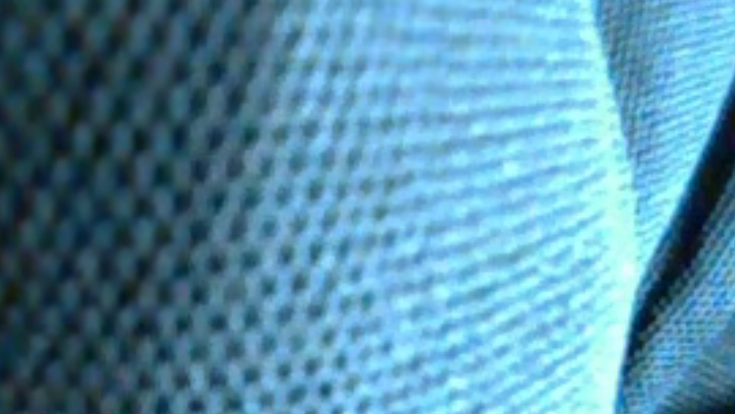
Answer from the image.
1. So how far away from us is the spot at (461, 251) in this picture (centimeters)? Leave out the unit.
7.5
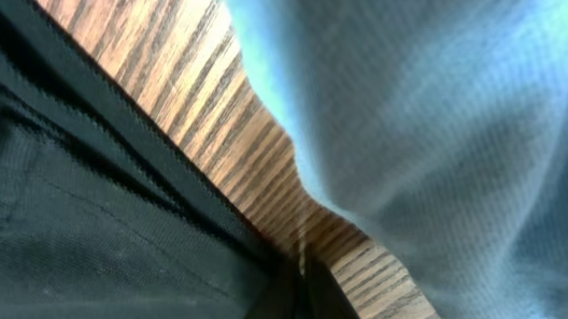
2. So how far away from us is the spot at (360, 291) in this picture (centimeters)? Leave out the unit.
9.8
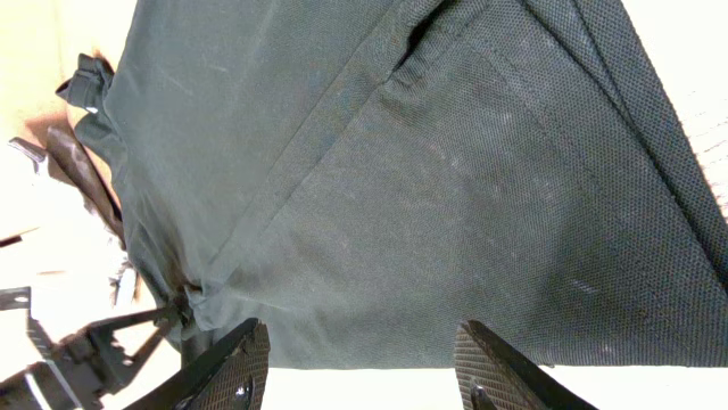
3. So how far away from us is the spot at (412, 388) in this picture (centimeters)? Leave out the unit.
21.4
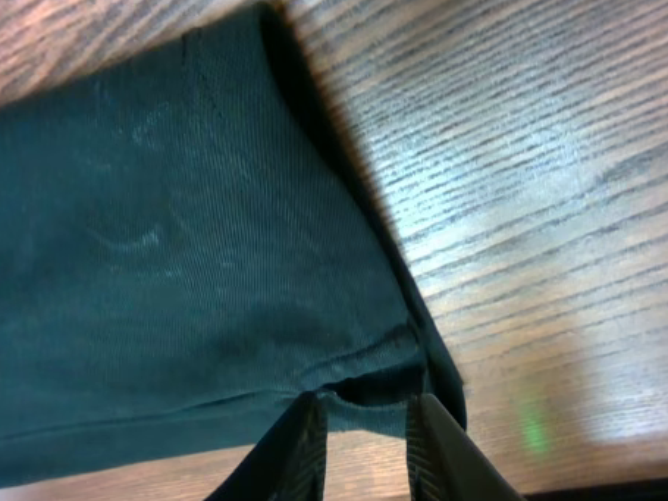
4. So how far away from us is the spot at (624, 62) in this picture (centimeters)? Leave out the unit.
10.4
